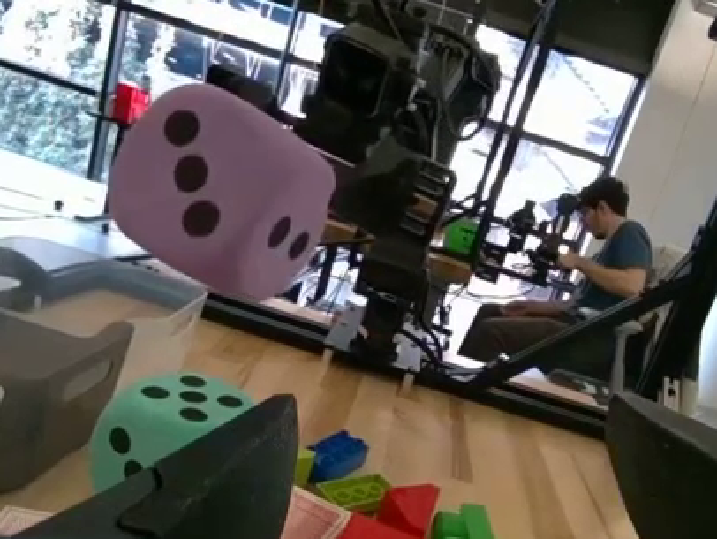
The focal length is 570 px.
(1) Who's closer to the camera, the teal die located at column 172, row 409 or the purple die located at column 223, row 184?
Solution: the purple die
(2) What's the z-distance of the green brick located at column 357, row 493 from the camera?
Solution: 16.9 in
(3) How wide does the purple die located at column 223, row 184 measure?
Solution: 4.0 in
